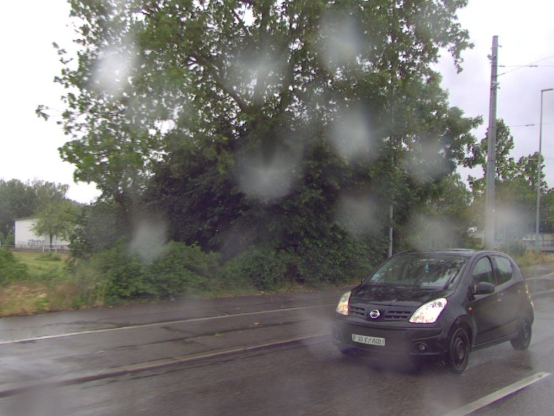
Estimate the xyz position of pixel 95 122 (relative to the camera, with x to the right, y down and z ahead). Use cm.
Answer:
(-386, -178, 1134)

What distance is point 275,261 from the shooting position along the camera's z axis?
15.3 metres

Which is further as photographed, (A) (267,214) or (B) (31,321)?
(A) (267,214)

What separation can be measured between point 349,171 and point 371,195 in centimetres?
200

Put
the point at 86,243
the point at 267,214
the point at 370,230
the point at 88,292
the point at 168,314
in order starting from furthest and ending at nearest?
the point at 370,230, the point at 86,243, the point at 267,214, the point at 88,292, the point at 168,314

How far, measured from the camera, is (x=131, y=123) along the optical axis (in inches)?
426

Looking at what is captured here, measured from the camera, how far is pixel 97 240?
1956cm

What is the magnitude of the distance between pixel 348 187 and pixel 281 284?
3.63m

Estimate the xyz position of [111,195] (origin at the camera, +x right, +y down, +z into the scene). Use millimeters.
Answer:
(-6298, -474, 20176)

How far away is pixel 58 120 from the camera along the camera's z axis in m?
11.3

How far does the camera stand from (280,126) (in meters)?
15.6

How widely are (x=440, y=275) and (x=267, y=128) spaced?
7640 millimetres

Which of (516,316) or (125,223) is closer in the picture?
(516,316)

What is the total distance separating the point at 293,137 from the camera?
17.5 meters

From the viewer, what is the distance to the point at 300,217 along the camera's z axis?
16.5 m

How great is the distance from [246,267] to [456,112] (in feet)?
34.8

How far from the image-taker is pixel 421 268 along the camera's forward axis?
9040mm

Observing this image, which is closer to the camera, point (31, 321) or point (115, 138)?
point (31, 321)

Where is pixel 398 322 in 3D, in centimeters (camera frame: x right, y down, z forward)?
(144, 134, 691)

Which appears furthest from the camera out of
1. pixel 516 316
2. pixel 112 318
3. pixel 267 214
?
pixel 267 214

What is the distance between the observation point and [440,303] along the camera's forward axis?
22.9ft

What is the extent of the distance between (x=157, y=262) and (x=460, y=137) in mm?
15672

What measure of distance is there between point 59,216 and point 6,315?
9.08 m
